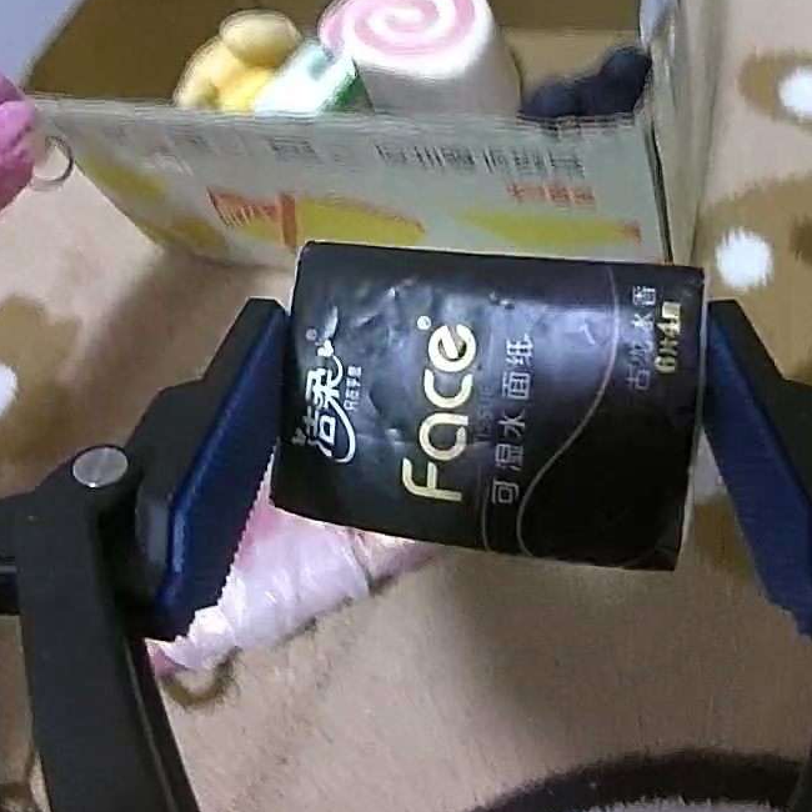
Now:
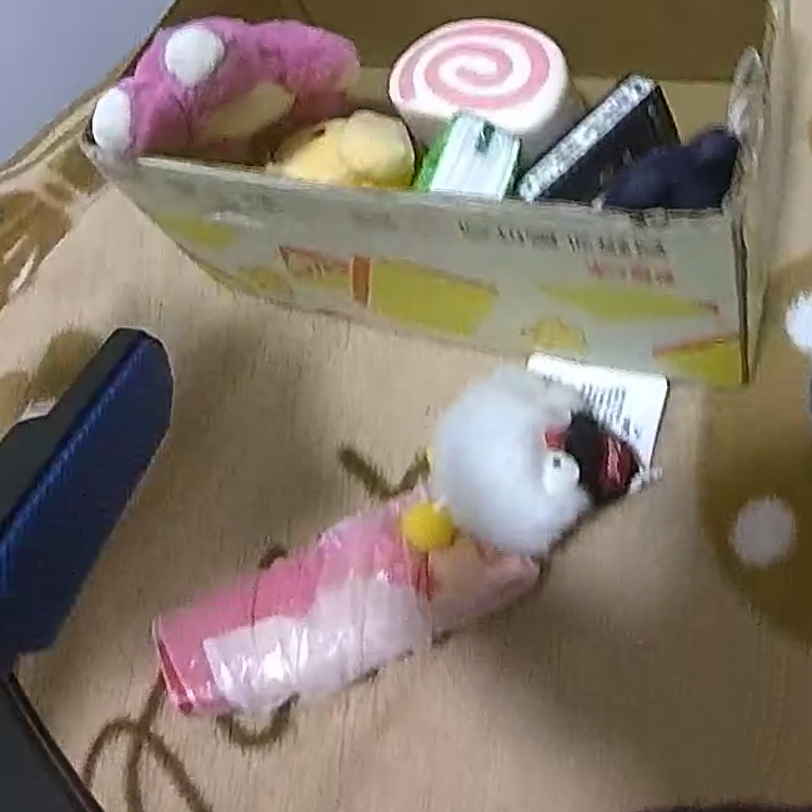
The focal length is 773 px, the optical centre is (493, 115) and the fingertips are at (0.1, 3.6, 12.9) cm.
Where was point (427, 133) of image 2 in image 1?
[355, 80]
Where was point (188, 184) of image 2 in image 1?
[119, 129]
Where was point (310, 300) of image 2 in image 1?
[244, 253]
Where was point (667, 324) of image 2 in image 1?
[590, 250]
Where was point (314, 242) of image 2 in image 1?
[241, 183]
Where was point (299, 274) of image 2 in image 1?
[230, 222]
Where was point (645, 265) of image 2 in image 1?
[562, 184]
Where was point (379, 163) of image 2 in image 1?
[306, 105]
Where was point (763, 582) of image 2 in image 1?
[705, 516]
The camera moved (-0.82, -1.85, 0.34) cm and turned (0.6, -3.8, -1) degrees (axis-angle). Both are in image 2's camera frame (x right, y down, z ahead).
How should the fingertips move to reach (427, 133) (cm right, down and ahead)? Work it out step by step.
Same point in image 1: (355, 80)
Lens distortion: small
Corrected for the turn = (355, 80) rotated by (-0.6, 3.8, 1) degrees = (408, 86)
Disparity in y = 86 - 133 = -47 px
Pixels from centre = 86 - 115 = -29 px
Depth = (focal length · move down - pixels from centre · move ahead) / disparity = (773 · (-1.85) - (-29) · 0.34) / (-47) = (-1430.05 - (-9.86)) / (-47) = -1420.19 / (-47) = 30.2 cm
Right of the camera = (x - centre x) · depth / focal length = (427 - 493) · 30.2 / 773 = -2.6 cm
Down from the camera = (y - centre y) · depth / focal length = (133 - 115) · 30.2 / 773 = 0.7 cm
Offset = (right, down, depth) - fingertips = (-2.6, 0.7, 30.2) - (0.1, 3.6, 12.9) = (-2.7, -2.9, 17.3) cm
Between the fingers? no
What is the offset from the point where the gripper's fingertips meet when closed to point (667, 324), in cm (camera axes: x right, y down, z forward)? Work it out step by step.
Same point in image 1: (590, 250)
Lens distortion: too large to triangulate
Depth by eye ≈ 21.8 cm
Right of the camera ≈ 5.1 cm
Down from the camera ≈ 6.2 cm
Offset = (right, down, depth) - fingertips = (5.1, 6.2, 21.8) - (0.1, 3.6, 12.9) = (5.0, 2.6, 8.9) cm
Between the fingers? no
